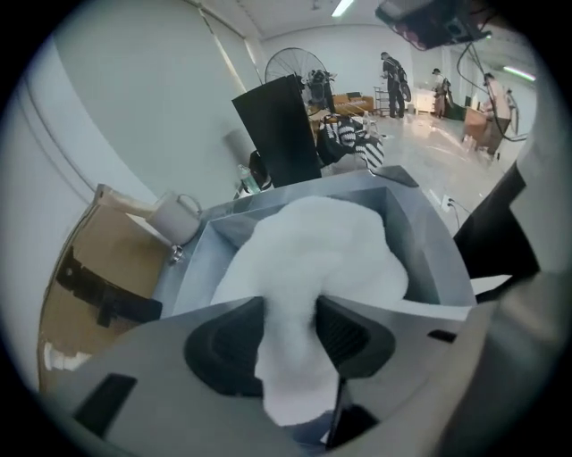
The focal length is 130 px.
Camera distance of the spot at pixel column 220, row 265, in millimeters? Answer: Around 269 mm.
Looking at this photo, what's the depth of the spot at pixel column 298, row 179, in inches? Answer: About 43.0 in from the camera.
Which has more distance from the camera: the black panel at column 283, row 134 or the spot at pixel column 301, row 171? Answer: The spot at pixel column 301, row 171 lies farther out.
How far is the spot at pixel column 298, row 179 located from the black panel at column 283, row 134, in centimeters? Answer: Around 39.0 cm, point to point.
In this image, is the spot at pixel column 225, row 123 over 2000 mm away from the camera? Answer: No.
